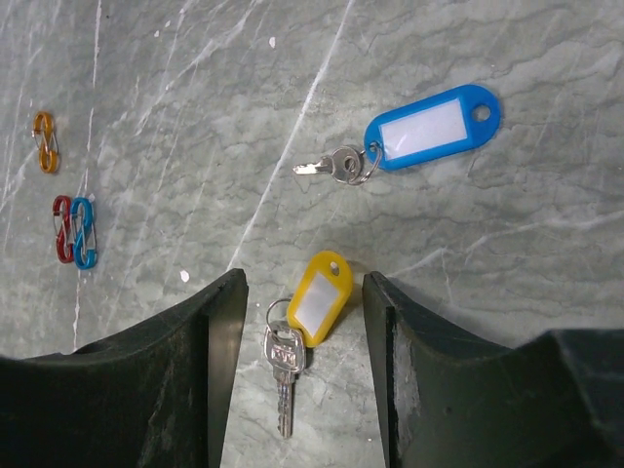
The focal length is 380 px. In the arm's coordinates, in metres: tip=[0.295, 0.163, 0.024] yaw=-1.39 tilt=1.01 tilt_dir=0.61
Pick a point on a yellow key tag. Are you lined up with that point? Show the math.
Yellow key tag: at (326, 285)
Where the gripper would land if lowered vertically: (320, 273)
Gap right in the picture ~ 0.003 m
Gap up in the picture ~ -0.005 m
Picture right, in the arm's axes = (cos(yaw), sin(yaw)) = (cos(-1.39), sin(-1.39)) = (0.180, -0.984)
Picture up, in the arm's axes = (-sin(yaw), cos(yaw)) = (0.984, 0.180)
Move = gap right * picture right + gap up * picture up = 0.003 * (0.180, -0.984) + (-0.005) * (0.984, 0.180) = (-0.004, -0.004) m
New position = tip + move = (0.295, 0.163) + (-0.004, -0.004) = (0.291, 0.159) m
Distance to move = sqrt((-0.004)**2 + (-0.004)**2) = 0.006 m
Lined up (within 0.02 m)? 0.006 < 0.02, so yes
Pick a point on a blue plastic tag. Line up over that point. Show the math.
Blue plastic tag: at (441, 126)
Where the gripper would land if lowered vertically: (320, 273)
Gap right in the picture ~ 0.046 m
Gap up in the picture ~ 0.054 m
Picture right, in the arm's axes = (cos(yaw), sin(yaw)) = (cos(-1.39), sin(-1.39)) = (0.180, -0.984)
Picture up, in the arm's axes = (-sin(yaw), cos(yaw)) = (0.984, 0.180)
Move = gap right * picture right + gap up * picture up = 0.046 * (0.180, -0.984) + 0.054 * (0.984, 0.180) = (0.061, -0.036) m
New position = tip + move = (0.295, 0.163) + (0.061, -0.036) = (0.356, 0.127) m
Distance to move = sqrt(0.061**2 + (-0.036)**2) = 0.071 m
Lined up before the move (within 0.02 m)? 0.071 >= 0.02, so no
